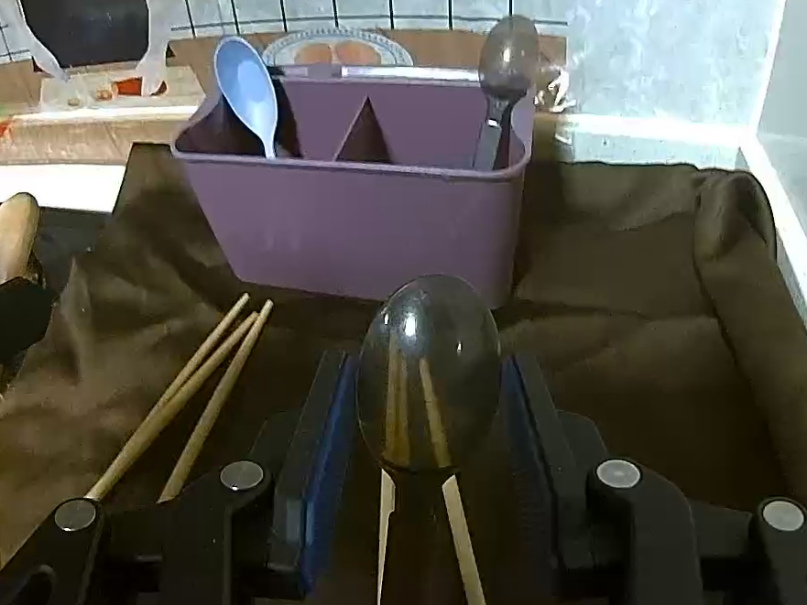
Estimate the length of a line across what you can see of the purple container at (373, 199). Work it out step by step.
True size ≈ 12.8 cm
Edge pixels: (342, 295), (356, 76)
Apparent size = √((356 - 342)² + (295 - 76)²) = 219 px
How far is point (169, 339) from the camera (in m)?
0.306
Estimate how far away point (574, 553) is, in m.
0.066
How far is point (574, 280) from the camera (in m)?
0.326
